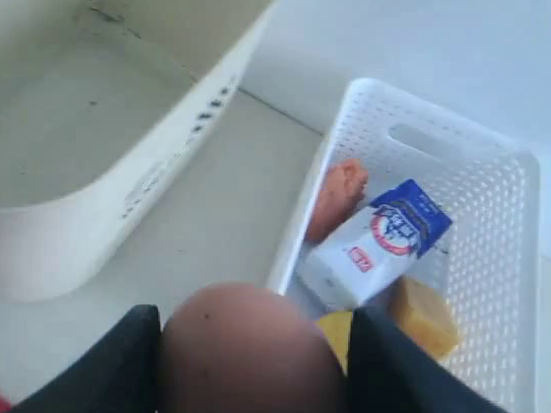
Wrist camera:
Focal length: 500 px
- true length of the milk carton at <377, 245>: 108 millimeters
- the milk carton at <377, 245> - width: 50 millimeters
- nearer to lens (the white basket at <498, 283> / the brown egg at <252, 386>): the brown egg
